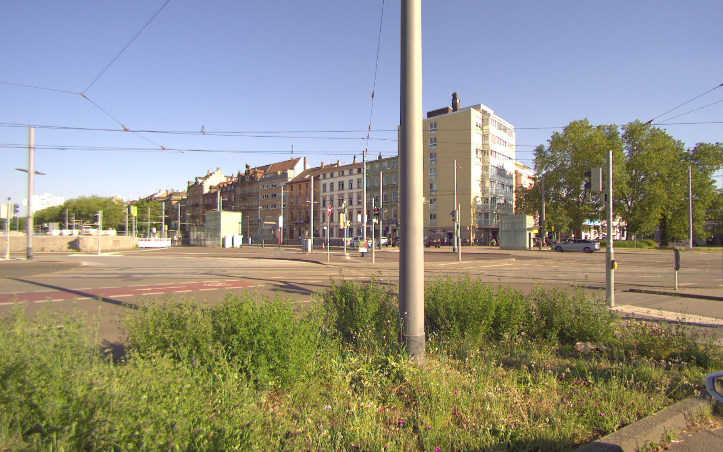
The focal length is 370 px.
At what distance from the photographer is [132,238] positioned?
132 feet

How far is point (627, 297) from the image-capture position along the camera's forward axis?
9.29 meters

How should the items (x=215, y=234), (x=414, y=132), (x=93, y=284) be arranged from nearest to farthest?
1. (x=414, y=132)
2. (x=93, y=284)
3. (x=215, y=234)

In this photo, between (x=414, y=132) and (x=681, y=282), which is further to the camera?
(x=681, y=282)

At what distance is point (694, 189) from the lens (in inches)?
2317

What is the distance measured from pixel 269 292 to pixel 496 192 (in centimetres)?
6588

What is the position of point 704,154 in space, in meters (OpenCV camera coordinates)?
(56.87, -11.88, 61.94)

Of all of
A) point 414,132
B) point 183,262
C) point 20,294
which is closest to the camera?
point 414,132

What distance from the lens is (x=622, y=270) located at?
1617 centimetres

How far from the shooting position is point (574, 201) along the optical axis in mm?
67518

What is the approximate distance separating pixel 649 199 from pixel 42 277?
76.5 meters

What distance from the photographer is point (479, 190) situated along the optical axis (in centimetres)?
6676

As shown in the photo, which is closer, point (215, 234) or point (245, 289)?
point (245, 289)

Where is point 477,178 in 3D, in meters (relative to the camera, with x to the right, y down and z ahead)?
(20.21, -8.55, 66.22)

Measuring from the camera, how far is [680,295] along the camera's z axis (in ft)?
31.3

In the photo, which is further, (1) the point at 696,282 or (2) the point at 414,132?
(1) the point at 696,282

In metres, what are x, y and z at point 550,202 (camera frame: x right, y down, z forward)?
(31.59, -4.24, 62.97)

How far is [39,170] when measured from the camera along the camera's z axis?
69.9 feet

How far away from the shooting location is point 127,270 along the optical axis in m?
15.0

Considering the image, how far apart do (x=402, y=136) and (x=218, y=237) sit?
43376 millimetres

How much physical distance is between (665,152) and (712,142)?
9826 mm

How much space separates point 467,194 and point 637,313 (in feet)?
191

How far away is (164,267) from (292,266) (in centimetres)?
565
